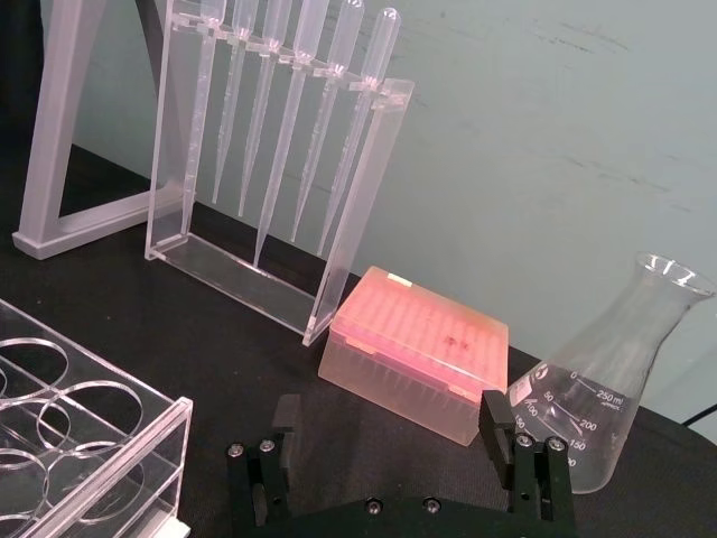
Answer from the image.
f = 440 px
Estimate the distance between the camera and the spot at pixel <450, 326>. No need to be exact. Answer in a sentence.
The camera is 31 cm from the spot at pixel <450, 326>.
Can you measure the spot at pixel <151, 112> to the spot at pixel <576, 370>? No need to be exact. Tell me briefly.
Looks like 78 cm.
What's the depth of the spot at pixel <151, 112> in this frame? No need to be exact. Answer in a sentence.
It's roughly 77 cm from the lens.
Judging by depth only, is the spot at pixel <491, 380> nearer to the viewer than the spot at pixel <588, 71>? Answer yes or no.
Yes
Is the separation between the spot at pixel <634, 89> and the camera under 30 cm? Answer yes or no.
No
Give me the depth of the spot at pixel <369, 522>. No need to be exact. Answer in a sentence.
I'd estimate 10 cm.
